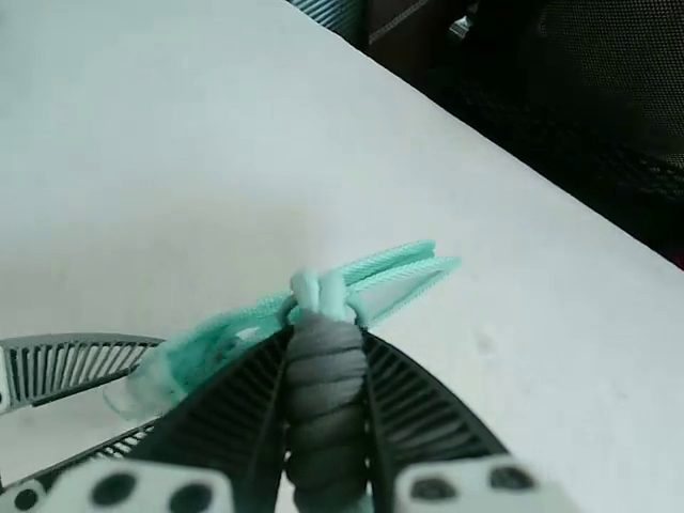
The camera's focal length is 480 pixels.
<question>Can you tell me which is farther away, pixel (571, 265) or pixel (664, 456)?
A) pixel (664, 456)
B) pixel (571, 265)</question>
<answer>B) pixel (571, 265)</answer>
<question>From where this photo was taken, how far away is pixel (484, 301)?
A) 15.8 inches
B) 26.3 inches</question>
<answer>A) 15.8 inches</answer>
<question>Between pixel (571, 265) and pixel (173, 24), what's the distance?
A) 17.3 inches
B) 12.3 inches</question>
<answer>A) 17.3 inches</answer>
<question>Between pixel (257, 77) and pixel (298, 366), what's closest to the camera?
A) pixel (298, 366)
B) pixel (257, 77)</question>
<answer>A) pixel (298, 366)</answer>
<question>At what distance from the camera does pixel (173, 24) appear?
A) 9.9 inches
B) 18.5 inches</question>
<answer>B) 18.5 inches</answer>
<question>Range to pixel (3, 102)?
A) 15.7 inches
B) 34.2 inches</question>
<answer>A) 15.7 inches</answer>
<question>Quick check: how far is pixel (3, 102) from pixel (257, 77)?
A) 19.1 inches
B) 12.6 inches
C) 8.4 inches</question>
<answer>C) 8.4 inches</answer>
